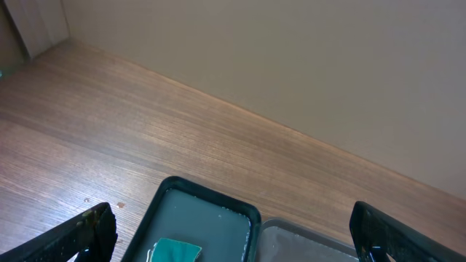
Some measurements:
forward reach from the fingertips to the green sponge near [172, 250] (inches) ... 6.6
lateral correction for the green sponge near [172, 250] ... left
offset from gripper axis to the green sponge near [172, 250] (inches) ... left: 3.6, then down: 9.6
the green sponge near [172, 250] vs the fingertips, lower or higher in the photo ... lower
